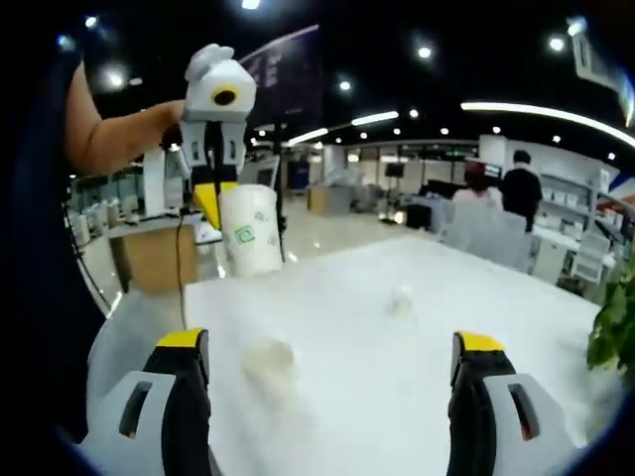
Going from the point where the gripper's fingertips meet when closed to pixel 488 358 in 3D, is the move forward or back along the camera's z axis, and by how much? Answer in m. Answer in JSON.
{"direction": "back", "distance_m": 0.064}

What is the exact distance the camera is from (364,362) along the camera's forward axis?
0.349 metres

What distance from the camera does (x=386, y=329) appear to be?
44.1 cm

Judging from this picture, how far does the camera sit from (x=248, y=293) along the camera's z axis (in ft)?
1.878

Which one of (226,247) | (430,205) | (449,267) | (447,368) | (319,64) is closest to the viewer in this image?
(226,247)

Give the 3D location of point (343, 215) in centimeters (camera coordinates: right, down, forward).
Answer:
(44.4, -70.0, 569.7)

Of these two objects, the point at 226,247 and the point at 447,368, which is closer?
the point at 226,247

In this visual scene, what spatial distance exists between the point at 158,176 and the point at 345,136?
238.66 inches

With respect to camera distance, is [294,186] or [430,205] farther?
[294,186]

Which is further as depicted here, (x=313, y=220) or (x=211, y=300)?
(x=313, y=220)

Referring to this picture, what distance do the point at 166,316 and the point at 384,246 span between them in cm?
180.3

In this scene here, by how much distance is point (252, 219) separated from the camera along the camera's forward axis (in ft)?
0.605

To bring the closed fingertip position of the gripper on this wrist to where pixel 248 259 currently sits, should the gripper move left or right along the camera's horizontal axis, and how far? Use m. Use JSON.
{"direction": "left", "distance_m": 0.083}

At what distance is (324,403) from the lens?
0.262 meters

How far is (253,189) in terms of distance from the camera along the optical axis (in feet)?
0.618

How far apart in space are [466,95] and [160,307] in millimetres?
5313

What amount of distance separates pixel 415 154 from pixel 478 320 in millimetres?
5855

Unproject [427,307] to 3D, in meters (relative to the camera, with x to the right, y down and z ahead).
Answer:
(0.276, 0.185, 0.516)

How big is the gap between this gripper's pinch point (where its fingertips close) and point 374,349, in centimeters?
31.5

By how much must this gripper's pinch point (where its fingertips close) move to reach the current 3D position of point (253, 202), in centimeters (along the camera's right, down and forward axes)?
(-8.1, -9.2, 5.9)

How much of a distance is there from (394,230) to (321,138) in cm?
348.5

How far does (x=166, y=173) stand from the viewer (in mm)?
5088

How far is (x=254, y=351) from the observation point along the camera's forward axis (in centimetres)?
24.9

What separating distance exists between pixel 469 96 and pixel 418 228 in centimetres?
304.2

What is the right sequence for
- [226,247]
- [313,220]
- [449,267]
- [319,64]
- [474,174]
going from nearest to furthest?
[226,247]
[319,64]
[449,267]
[474,174]
[313,220]

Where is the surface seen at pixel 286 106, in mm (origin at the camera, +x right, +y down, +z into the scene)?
(-130, -424, 555)

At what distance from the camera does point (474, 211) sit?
3.046 ft
